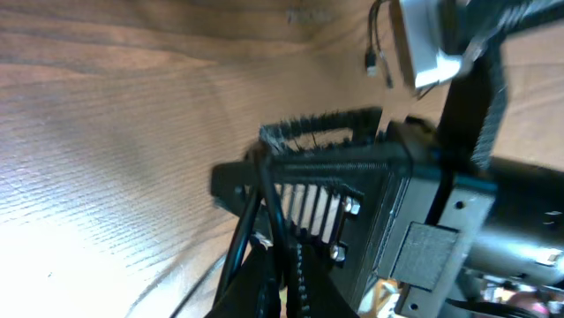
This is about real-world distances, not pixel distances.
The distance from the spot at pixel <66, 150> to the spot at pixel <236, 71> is six inches.
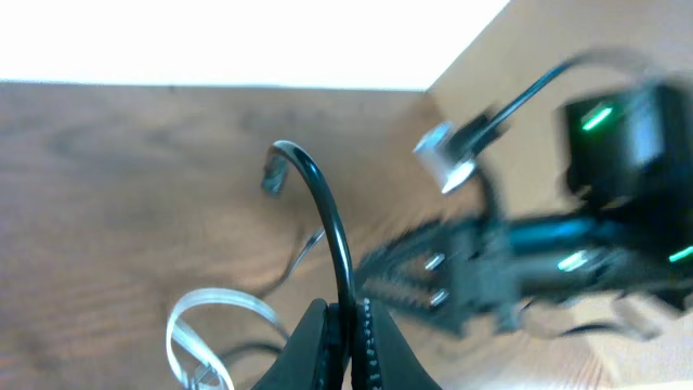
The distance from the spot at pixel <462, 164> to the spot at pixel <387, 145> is twenty-one inches.
